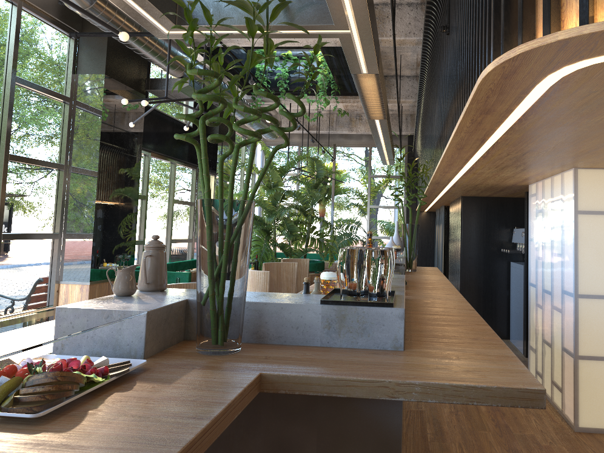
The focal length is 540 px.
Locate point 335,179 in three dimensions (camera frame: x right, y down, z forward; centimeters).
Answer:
(82, -117, 1338)

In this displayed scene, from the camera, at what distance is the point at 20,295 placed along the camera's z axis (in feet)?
20.4

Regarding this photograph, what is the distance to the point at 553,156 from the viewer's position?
139 inches

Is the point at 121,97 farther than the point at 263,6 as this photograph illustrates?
Yes

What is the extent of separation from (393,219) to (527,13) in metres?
12.7

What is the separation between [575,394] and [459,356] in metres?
2.80

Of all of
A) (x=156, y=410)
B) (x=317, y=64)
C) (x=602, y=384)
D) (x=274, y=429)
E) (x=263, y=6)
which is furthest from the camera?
(x=602, y=384)

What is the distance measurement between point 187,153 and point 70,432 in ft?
29.7

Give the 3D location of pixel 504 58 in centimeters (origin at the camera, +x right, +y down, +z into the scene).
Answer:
(64, -53, 162)

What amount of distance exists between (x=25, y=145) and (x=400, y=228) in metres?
9.79

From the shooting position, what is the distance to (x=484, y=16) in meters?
2.00

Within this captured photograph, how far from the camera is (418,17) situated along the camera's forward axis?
6.67 meters

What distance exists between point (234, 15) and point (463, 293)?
631 centimetres

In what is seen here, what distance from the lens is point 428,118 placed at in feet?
24.1

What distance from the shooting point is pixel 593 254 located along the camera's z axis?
4029 mm

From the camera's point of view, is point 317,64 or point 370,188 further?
point 370,188

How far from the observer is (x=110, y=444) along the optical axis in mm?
1122

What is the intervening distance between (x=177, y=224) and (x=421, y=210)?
6.20m

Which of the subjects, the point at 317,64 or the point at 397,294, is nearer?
the point at 317,64

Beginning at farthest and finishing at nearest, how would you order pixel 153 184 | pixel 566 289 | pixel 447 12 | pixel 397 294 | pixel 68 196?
pixel 153 184 → pixel 68 196 → pixel 566 289 → pixel 447 12 → pixel 397 294

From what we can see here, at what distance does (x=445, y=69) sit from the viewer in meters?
4.08

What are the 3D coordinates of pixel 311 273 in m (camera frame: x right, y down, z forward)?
(0.19, 0.89, 10.37)

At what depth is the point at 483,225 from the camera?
7.61 metres
